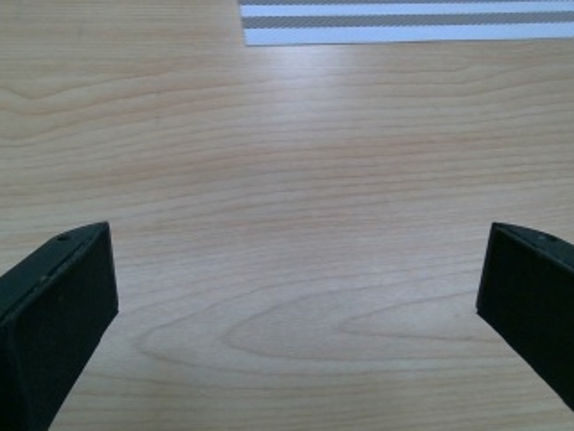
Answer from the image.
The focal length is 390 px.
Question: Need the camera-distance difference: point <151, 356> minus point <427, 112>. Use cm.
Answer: -7.1

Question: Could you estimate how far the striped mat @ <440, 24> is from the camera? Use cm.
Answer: 23.4

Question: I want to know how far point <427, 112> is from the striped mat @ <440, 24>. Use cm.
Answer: 7.7

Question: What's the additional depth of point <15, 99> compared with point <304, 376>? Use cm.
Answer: 4.6

